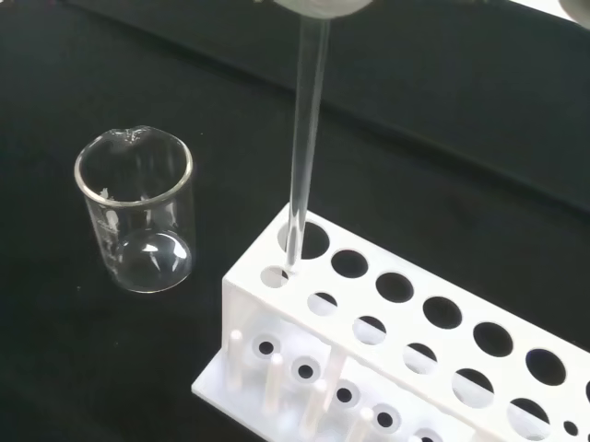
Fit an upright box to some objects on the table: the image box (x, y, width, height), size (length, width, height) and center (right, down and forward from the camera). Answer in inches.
glass beaker: [75, 126, 120, 167]; [2.7, 2.6, 3.9]; [-4.0, -0.1, 15.0] in

